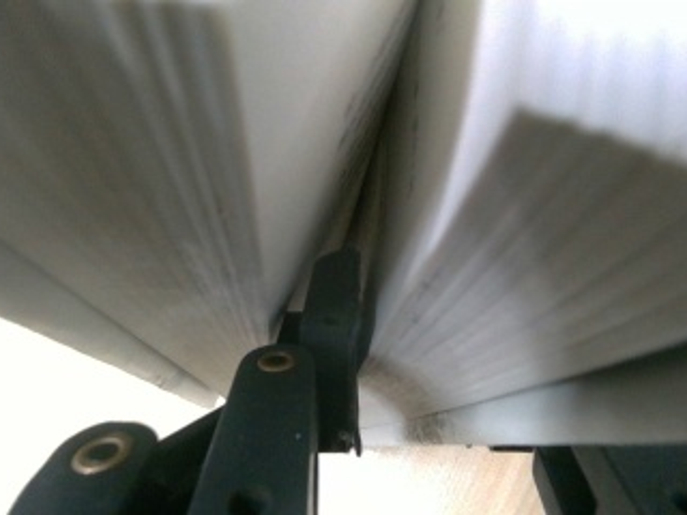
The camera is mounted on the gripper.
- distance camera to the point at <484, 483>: 18.7 centimetres
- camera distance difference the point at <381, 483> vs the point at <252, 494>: 14.8 centimetres
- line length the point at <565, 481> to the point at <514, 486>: 14.1 centimetres
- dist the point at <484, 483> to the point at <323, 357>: 14.5 centimetres
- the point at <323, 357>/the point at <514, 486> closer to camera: the point at <323, 357>
